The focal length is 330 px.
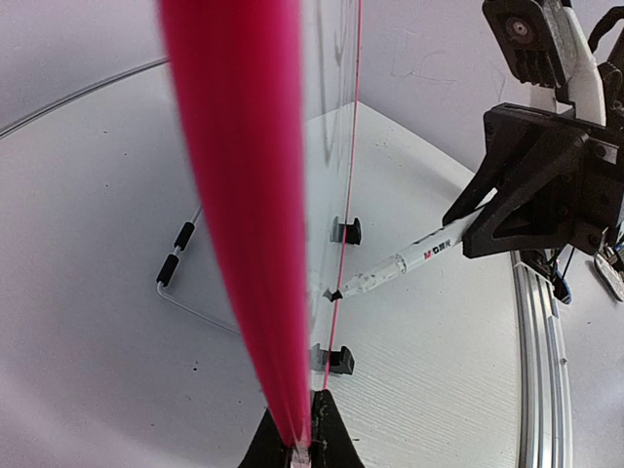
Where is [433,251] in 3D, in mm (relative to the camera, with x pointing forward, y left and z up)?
(134, -55, -10)

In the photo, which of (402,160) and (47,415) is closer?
(47,415)

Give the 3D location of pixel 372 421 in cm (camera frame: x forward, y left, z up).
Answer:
(23.8, -5.7, -16.0)

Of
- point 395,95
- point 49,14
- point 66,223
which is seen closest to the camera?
point 66,223

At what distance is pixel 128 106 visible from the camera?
0.400 metres

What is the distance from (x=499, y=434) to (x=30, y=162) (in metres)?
0.588

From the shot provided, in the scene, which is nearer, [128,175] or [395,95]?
[128,175]

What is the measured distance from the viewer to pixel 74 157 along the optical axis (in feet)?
1.012

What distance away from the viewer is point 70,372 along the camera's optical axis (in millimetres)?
181

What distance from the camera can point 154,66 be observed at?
502 millimetres

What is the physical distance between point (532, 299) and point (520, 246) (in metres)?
0.378

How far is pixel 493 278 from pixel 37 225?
1.851ft

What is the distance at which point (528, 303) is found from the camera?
0.409 metres

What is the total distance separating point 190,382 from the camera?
21.5 centimetres

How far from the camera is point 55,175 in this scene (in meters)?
0.283

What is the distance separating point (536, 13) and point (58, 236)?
0.367 metres

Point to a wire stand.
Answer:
(168, 269)

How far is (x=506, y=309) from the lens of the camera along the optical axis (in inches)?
15.52
